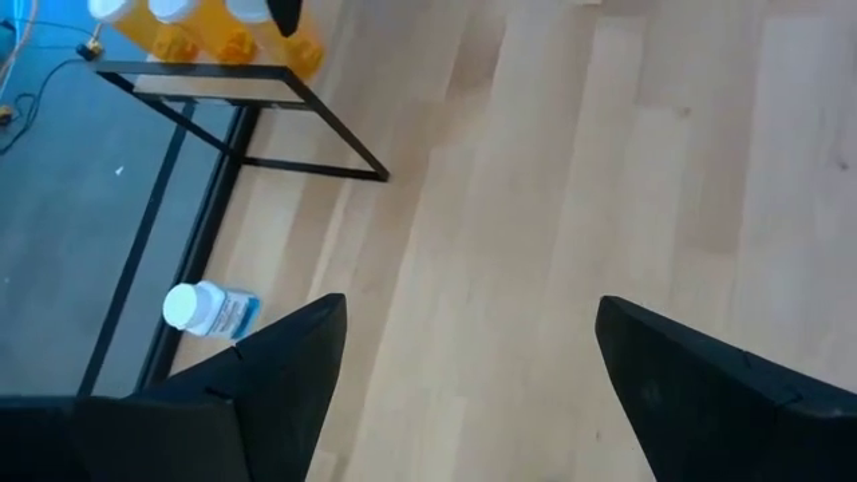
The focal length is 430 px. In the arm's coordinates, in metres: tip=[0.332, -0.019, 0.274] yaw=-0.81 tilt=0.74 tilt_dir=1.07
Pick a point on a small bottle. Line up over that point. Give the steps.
Small bottle: at (212, 312)
Where the gripper would land: (535, 377)
Offset right in the picture ≈ -0.292 m
Offset up in the picture ≈ 0.061 m
Picture right, in the arm's axes = (cos(yaw), sin(yaw)) = (cos(-0.81), sin(-0.81)) = (0.689, -0.724)
Picture up, in the arm's axes = (-sin(yaw), cos(yaw)) = (0.724, 0.689)
Move = offset right × picture right + offset up × picture up = -0.292 × (0.689, -0.724) + 0.061 × (0.724, 0.689) = (-0.157, 0.253) m
Target = tip + move = (0.332, -0.019) + (-0.157, 0.253) = (0.175, 0.234) m
Length of the move = √((-0.157)² + 0.253²) = 0.298 m
Lined up before moving (within 0.02 m)? 0.298 ≥ 0.02, so no
